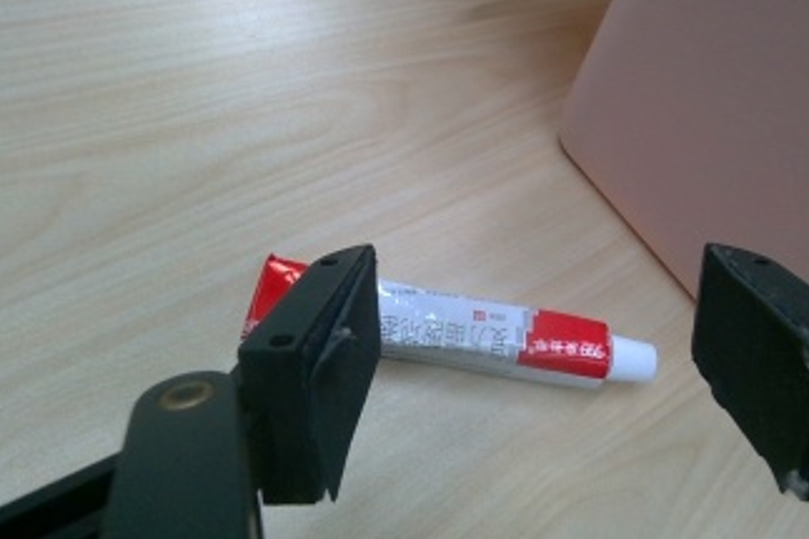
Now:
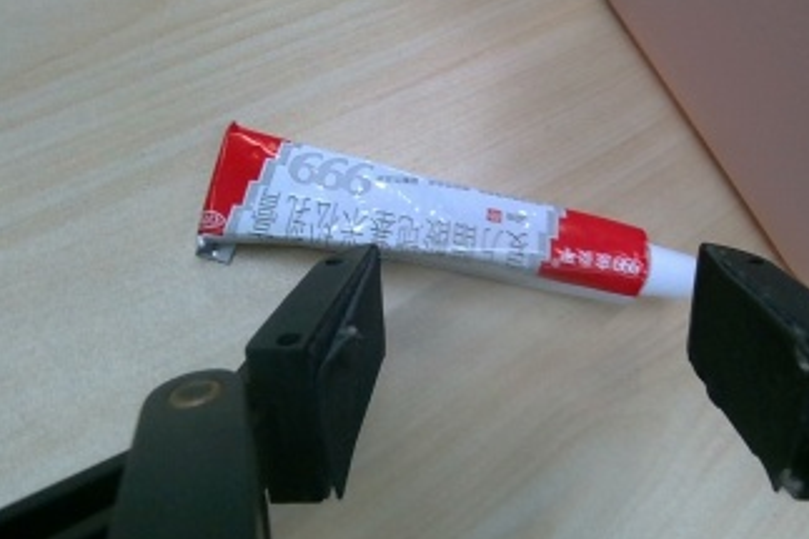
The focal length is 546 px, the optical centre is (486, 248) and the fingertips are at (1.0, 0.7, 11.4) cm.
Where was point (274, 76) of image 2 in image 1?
[303, 219]
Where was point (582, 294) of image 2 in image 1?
[559, 381]
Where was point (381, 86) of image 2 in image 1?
[387, 223]
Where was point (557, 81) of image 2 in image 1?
[528, 213]
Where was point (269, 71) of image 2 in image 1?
[299, 216]
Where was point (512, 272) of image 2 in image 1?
[496, 361]
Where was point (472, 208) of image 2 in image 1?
[461, 310]
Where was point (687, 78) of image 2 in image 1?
[633, 204]
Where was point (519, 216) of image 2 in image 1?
[500, 315]
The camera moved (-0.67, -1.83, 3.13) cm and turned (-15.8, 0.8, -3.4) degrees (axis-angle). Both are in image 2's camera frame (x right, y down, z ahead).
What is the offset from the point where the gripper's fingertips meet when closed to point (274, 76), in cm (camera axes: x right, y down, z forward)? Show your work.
Match in image 1: (303, 219)
Lens distortion: small
Without the rotation = (303, 219) rotated by (15.8, -0.8, 3.4) degrees = (290, 49)
Shift in y = 49 - 76 = -27 px
Pixels from centre = 49 - 248 = -199 px
Depth = (focal length · move down - pixels from centre · move ahead) / shift = (546 · (-1.83) - (-199) · 3.13) / (-27) = (-999.18 - (-622.87)) / (-27) = -376.31 / (-27) = 13.9 cm
Right of the camera = (x - centre x) · depth / focal length = (274 - 486) · 13.9 / 546 = -5.4 cm
Down from the camera = (y - centre y) · depth / focal length = (76 - 248) · 13.9 / 546 = -4.4 cm
Offset = (right, down, depth) - fingertips = (-5.4, -4.4, 13.9) - (1.0, 0.7, 11.4) = (-6.4, -5.1, 2.5) cm
Would closing now pinch that exact spot? no
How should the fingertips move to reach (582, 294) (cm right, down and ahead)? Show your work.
Match in image 1: (559, 381)
Lens distortion: small
Without the rotation = (559, 381) rotated by (15.8, -0.8, 3.4) degrees = (546, 232)
Shift in y = 232 - 294 = -62 px
Pixels from centre = 232 - 248 = -16 px
Depth = (focal length · move down - pixels from centre · move ahead) / shift = (546 · (-1.83) - (-16) · 3.13) / (-62) = (-999.18 - (-50.08)) / (-62) = -949.1 / (-62) = 15.3 cm
Right of the camera = (x - centre x) · depth / focal length = (582 - 486) · 15.3 / 546 = 2.7 cm
Down from the camera = (y - centre y) · depth / focal length = (294 - 248) · 15.3 / 546 = 1.3 cm
Offset = (right, down, depth) - fingertips = (2.7, 1.3, 15.3) - (1.0, 0.7, 11.4) = (1.7, 0.6, 3.9) cm
Would closing now pinch that exact spot? no
